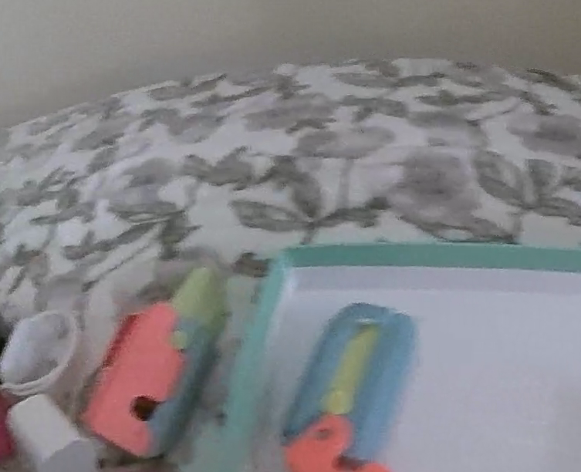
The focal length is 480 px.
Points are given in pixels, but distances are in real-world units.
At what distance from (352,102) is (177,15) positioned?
0.849 feet

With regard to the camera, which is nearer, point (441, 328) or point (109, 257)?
point (441, 328)

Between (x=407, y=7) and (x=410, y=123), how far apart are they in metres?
0.18

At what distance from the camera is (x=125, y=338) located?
0.21 metres

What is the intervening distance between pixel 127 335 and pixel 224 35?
393 millimetres

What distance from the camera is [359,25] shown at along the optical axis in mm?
459

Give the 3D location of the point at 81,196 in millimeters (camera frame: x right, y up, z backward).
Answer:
(-178, 43, -378)

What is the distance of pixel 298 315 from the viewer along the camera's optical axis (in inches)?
8.98

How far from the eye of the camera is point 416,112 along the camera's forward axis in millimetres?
351

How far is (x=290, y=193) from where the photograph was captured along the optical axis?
0.983ft

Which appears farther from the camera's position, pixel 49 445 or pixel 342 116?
pixel 342 116

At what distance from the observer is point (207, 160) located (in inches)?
14.21

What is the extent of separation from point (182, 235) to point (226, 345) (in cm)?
9.6

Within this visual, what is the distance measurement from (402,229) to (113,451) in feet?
0.63

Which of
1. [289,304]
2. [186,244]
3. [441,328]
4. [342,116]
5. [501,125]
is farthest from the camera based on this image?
[342,116]

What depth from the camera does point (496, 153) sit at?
279 millimetres

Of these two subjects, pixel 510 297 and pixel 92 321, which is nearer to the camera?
pixel 510 297

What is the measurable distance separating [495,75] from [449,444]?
341 mm

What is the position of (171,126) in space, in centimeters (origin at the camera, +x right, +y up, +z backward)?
(-11.0, 10.4, -42.2)

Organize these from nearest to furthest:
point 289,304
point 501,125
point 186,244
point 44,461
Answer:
point 44,461, point 289,304, point 186,244, point 501,125

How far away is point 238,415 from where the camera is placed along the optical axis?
0.565ft

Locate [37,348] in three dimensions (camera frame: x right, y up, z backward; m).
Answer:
(-0.154, -0.055, -0.252)

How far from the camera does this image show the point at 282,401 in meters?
0.20
